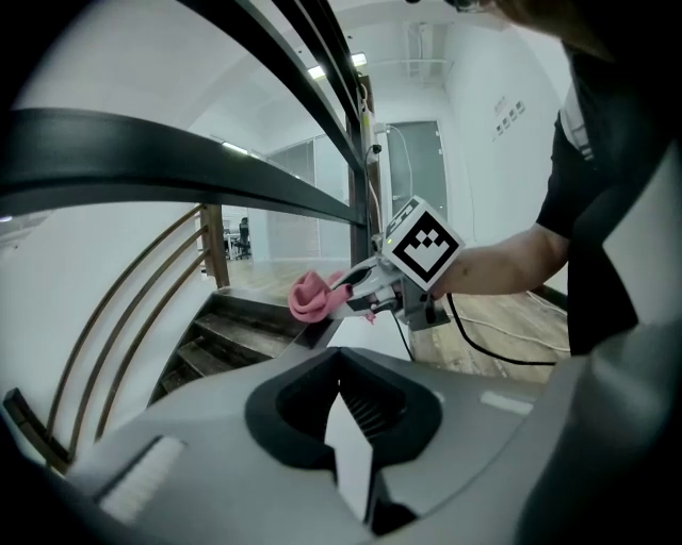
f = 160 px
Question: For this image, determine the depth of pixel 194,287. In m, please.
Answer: I'd estimate 1.023 meters.

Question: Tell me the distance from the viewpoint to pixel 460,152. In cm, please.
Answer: That's 159.4 centimeters.

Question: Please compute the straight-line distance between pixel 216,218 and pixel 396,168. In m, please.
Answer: About 2.413 meters.

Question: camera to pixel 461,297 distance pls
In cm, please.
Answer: Depth: 83.7 centimeters.

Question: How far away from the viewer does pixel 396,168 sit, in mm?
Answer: Maybe 2096 millimeters.

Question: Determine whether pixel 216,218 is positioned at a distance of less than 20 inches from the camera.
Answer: no

